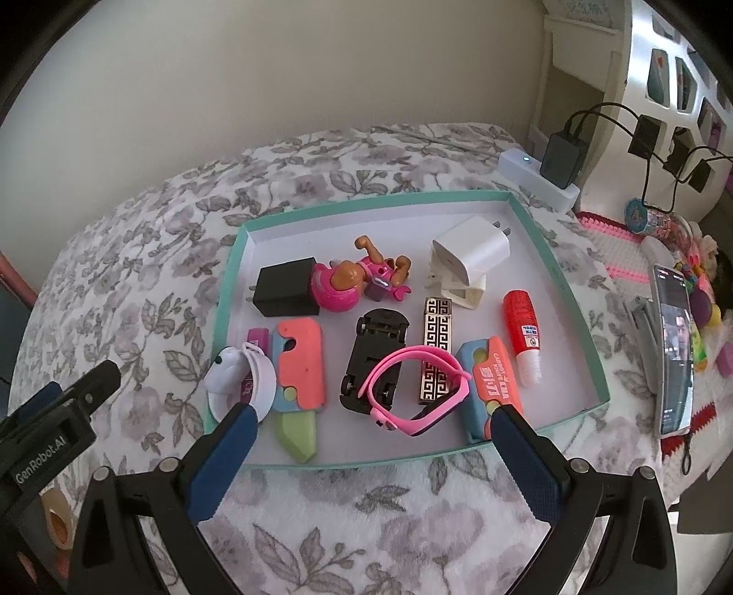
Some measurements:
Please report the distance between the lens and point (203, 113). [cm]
36.6 centimetres
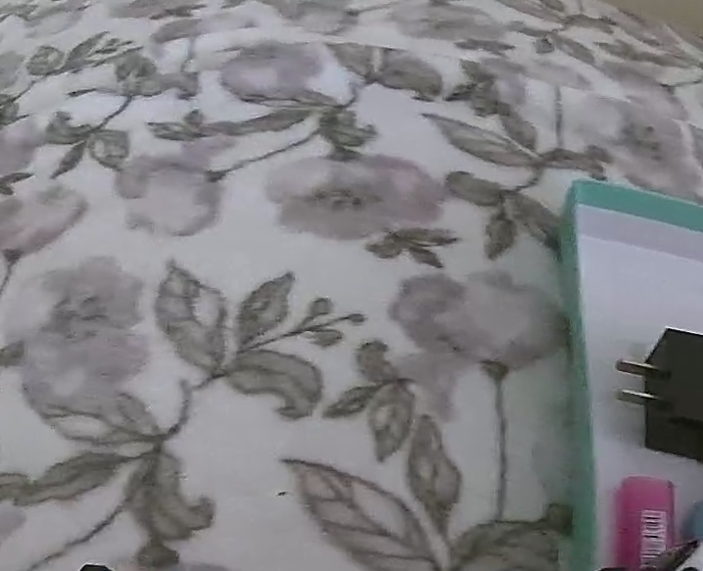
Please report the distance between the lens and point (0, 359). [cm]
21.1 centimetres
